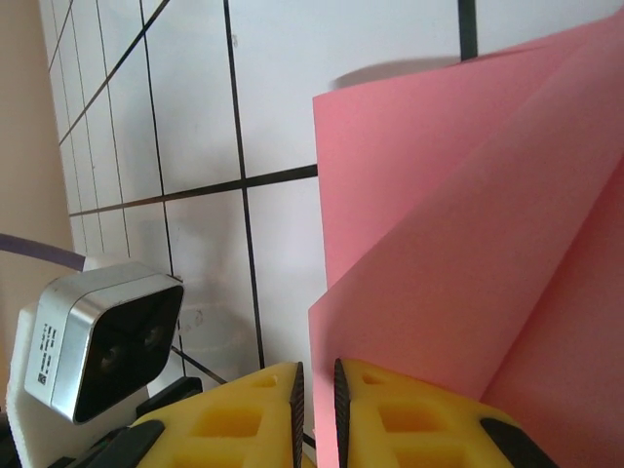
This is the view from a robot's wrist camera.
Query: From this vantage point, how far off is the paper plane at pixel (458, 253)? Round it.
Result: 0.07 metres
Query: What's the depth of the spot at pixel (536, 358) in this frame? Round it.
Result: 0.07 metres
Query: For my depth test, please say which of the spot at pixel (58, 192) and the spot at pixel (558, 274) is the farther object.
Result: the spot at pixel (58, 192)
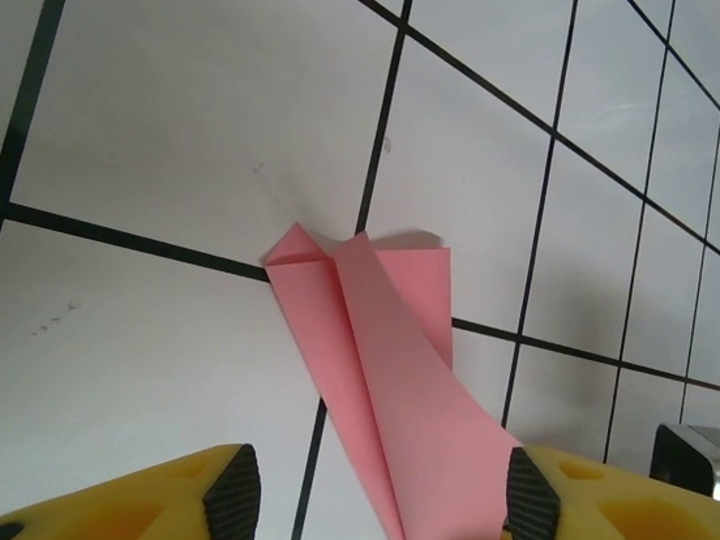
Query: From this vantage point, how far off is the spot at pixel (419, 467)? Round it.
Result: 0.18 metres
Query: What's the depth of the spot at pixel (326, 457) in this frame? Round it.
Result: 0.17 metres
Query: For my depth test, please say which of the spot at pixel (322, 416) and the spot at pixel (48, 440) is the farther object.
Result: the spot at pixel (322, 416)
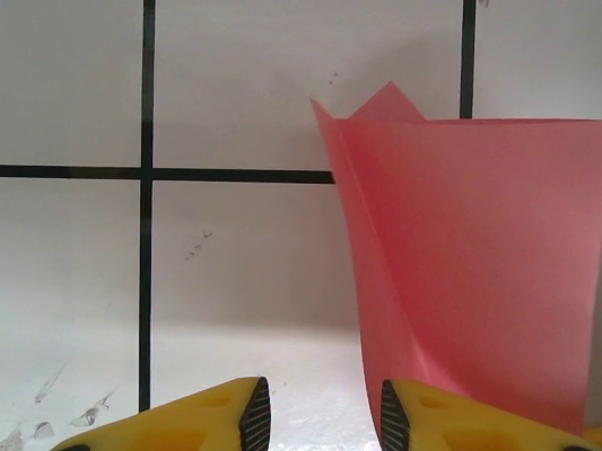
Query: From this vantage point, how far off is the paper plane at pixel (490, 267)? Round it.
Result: 0.13 metres
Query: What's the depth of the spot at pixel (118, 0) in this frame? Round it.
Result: 0.14 metres
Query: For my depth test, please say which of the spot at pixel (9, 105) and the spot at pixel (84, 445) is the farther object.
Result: the spot at pixel (9, 105)
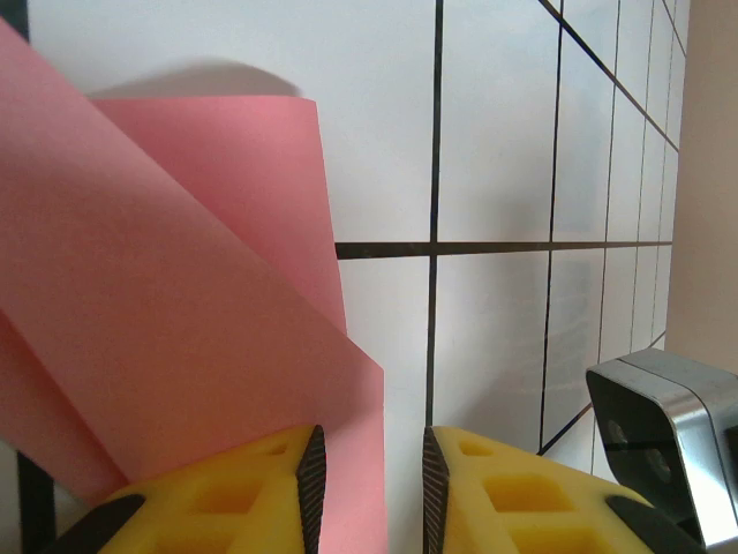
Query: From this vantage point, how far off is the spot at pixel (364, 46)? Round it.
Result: 0.11 metres
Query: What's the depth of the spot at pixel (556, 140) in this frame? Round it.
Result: 0.21 metres
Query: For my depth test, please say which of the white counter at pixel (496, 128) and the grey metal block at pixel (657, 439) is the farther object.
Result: the white counter
